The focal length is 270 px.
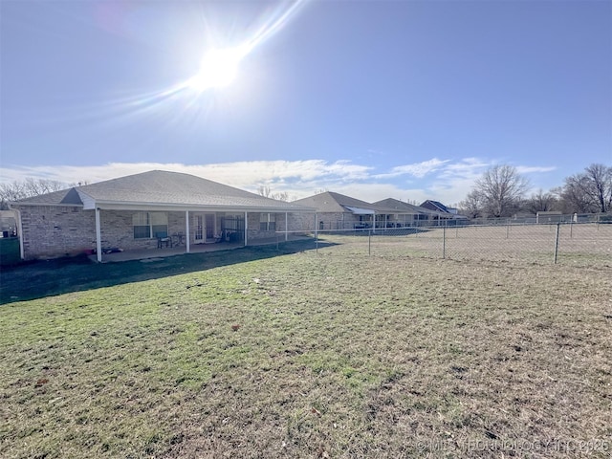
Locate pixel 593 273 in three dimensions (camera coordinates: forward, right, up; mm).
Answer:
(7148, 7723, -1169)

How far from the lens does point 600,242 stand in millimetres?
13750

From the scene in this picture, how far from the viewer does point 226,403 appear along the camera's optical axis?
100 inches

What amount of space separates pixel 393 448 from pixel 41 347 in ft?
15.2

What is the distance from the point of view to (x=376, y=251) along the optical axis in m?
12.9

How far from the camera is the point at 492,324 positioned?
4.20 m

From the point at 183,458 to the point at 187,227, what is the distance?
11702 mm

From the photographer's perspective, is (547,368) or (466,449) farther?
(547,368)

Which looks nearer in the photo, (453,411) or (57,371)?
(453,411)

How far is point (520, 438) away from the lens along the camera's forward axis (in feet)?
6.90

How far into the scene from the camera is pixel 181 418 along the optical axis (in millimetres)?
2357

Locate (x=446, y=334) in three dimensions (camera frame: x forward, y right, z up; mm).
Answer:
(3914, 2061, -1541)

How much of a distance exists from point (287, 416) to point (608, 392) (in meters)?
3.13

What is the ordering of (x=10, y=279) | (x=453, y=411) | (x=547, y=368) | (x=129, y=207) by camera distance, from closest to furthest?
(x=453, y=411) < (x=547, y=368) < (x=10, y=279) < (x=129, y=207)

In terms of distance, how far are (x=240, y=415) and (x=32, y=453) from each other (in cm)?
153

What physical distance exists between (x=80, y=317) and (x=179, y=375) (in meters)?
3.20

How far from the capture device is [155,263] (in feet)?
33.6

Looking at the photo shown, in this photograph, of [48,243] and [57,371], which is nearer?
[57,371]

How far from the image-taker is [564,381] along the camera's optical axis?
9.16 feet

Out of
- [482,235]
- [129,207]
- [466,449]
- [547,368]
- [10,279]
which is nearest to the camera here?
[466,449]

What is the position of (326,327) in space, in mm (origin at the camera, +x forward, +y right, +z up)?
(4230, 327, -1559)

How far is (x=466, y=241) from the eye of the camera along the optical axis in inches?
650

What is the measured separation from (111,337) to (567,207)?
80630mm
